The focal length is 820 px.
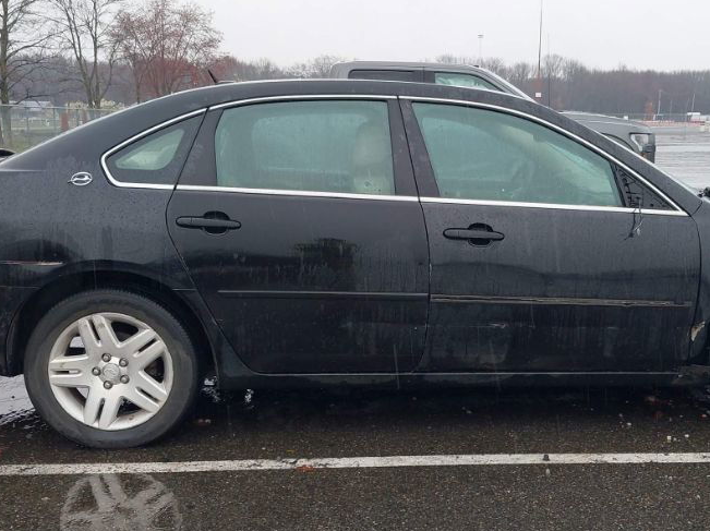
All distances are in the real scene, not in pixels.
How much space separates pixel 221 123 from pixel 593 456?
2206mm

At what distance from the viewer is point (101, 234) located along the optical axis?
356cm

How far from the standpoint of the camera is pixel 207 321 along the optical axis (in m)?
3.62

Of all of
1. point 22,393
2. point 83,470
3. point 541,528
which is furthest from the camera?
point 22,393

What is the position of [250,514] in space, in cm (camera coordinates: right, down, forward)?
(-39, 94, 306)

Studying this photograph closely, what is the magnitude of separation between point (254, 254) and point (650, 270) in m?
1.74

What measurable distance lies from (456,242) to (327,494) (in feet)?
3.91

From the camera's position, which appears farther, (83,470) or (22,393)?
(22,393)

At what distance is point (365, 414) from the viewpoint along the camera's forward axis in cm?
409

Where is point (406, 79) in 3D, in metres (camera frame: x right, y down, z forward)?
(0.57, -2.05, 9.08)

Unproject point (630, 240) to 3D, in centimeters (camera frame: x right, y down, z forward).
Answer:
(123, -11, 356)

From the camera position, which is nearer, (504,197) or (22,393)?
(504,197)

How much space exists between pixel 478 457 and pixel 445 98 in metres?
1.62

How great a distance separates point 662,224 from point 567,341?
0.68 m

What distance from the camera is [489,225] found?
355 cm

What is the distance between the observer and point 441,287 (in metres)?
3.54

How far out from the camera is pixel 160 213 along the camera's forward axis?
3578 millimetres

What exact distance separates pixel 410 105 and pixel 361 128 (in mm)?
248

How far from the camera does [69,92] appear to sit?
142ft

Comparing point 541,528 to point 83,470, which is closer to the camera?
point 541,528

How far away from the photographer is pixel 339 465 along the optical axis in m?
3.48

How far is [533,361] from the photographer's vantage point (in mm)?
3617

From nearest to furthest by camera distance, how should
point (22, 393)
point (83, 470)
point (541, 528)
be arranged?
point (541, 528) → point (83, 470) → point (22, 393)
